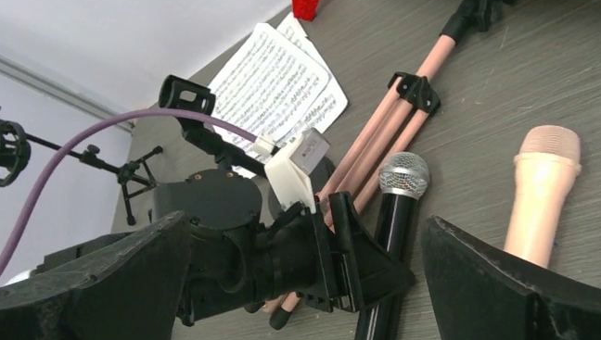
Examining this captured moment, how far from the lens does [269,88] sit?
698 mm

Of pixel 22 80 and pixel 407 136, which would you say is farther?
pixel 22 80

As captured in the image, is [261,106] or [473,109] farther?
[261,106]

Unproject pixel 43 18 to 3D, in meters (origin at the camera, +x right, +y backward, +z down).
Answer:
(-0.527, -0.836, -0.312)

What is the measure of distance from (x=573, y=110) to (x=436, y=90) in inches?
5.79

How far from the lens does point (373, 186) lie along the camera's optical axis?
450 millimetres

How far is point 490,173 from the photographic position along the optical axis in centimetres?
38.5

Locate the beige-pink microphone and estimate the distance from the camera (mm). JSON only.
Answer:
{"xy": [540, 190], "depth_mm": 314}

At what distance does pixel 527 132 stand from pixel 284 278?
268 mm

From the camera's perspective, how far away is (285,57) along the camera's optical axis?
70.4cm

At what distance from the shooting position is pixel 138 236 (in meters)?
0.12

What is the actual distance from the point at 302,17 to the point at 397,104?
319 millimetres

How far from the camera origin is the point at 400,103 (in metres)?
0.45

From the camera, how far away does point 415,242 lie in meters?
0.41

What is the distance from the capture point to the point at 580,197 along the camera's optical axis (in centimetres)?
32.6

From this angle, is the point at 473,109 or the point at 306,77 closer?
the point at 473,109

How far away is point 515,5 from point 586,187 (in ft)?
0.75

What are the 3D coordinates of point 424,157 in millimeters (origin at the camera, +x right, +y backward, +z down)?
(138, -441, -13)
